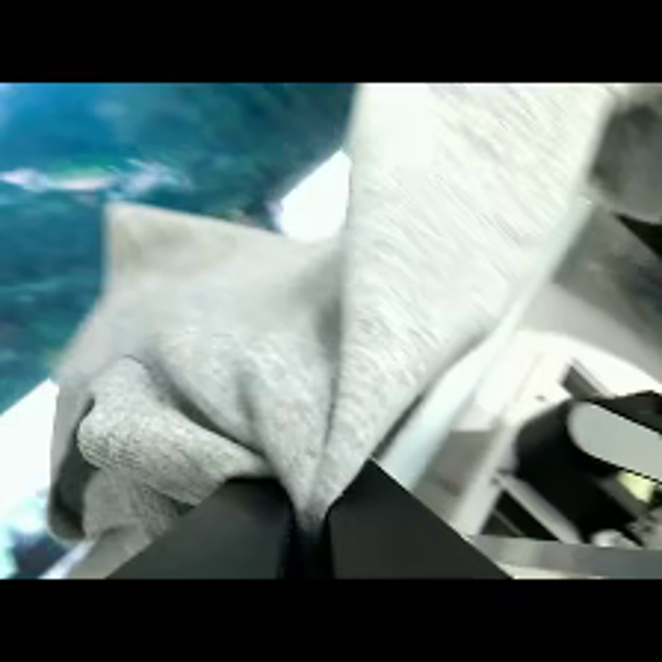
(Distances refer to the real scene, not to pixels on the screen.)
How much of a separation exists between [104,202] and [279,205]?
0.617 ft

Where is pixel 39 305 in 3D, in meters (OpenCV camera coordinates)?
(-0.235, -0.032, 0.622)

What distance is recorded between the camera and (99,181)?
691 mm

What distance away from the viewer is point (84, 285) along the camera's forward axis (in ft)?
2.126

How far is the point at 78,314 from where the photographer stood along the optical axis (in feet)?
2.082

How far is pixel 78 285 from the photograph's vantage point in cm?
64.5

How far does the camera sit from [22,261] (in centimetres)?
62.9

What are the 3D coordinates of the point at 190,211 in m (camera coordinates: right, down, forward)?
(-0.121, -0.134, 0.727)

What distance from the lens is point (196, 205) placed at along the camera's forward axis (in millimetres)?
732

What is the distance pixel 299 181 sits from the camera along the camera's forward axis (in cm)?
79.8

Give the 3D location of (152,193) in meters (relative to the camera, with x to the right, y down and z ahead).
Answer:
(-0.157, -0.150, 0.714)

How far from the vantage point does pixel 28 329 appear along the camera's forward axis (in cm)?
60.9

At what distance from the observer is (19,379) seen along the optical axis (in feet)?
1.930

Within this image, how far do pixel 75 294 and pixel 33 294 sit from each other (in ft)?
0.116
